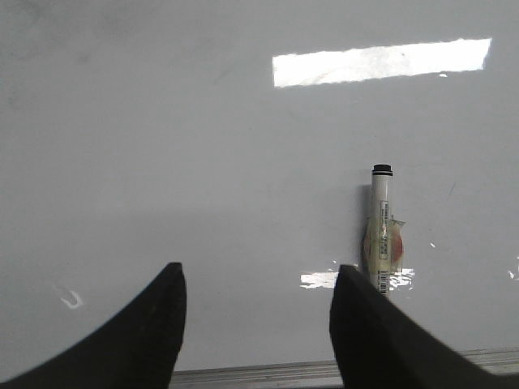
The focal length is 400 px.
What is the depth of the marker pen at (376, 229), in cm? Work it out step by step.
Actual size: about 2.8 cm
Edge pixels: (364, 229), (399, 230)
Size in pixels = sqrt((399 - 364)^2 + (230 - 229)^2) = 35 px
Distance = focal length * actual size / size in pixels = 400 * 2.8 / 35 = 32.0 cm
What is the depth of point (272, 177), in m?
0.34
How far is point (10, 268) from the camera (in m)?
0.33
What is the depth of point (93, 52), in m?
0.36
